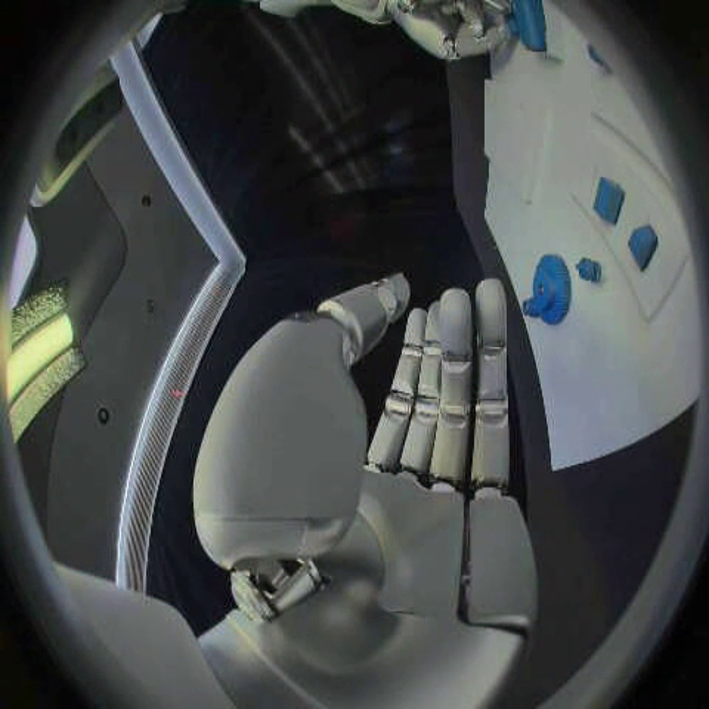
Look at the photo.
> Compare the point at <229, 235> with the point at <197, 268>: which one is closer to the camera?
The point at <197, 268>
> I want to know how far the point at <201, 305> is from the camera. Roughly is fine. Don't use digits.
One hundred twenty-five centimetres
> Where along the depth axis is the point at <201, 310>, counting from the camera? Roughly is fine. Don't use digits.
One hundred twenty-five centimetres
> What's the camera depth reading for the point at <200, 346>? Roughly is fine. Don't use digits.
One hundred twenty-four centimetres
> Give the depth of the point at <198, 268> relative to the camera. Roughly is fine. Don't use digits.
One hundred twenty-four centimetres
